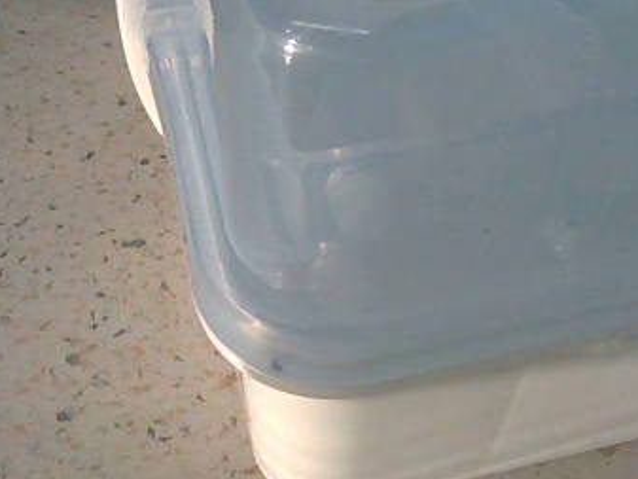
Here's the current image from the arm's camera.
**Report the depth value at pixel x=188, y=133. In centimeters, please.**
About 14.4 cm.

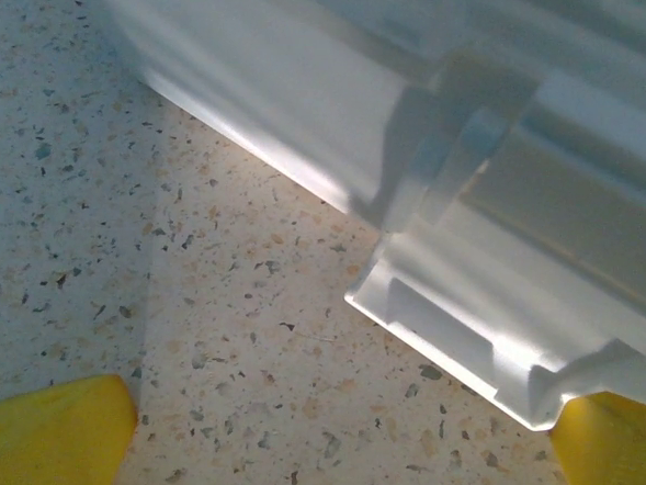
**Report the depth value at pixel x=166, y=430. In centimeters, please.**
About 9.2 cm.

